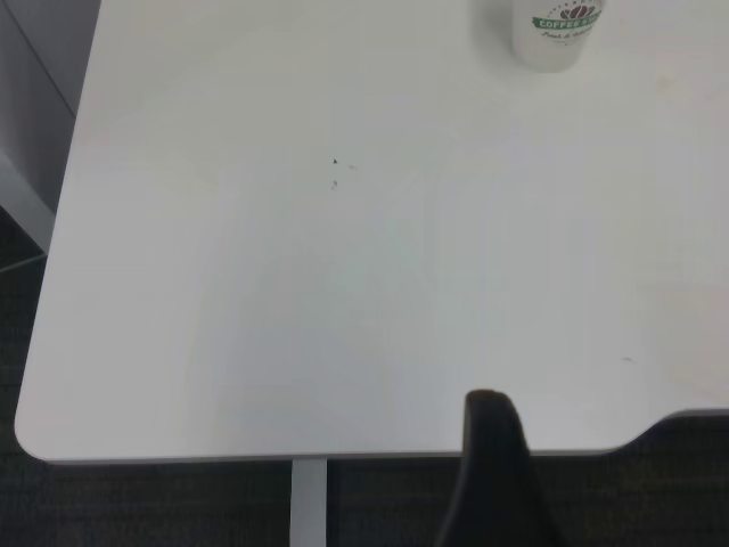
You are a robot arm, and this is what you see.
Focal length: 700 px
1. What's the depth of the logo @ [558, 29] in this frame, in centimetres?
Roughly 54.7 cm
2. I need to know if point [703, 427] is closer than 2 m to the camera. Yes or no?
Yes
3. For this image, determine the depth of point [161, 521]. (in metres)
Roughly 1.205 m
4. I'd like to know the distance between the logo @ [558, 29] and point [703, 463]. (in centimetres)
Roughly 93.8 cm
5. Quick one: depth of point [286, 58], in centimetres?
Roughly 61.5 cm
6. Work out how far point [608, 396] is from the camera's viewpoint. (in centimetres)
Roughly 47.7 cm
